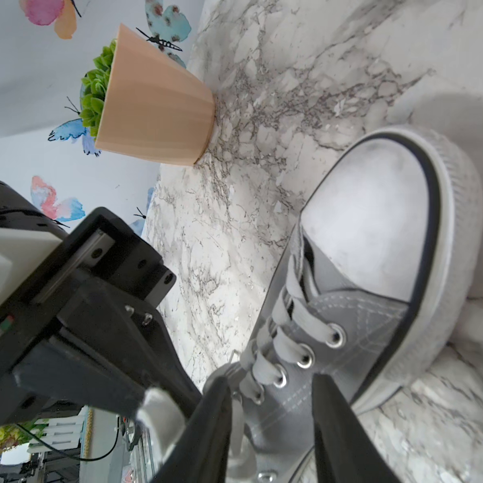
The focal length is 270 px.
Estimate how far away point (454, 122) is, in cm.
12.3
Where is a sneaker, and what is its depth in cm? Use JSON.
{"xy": [371, 282], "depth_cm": 9.8}
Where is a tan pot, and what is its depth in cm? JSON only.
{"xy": [156, 123], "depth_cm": 31.8}
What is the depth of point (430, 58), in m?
0.137
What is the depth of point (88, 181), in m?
0.599
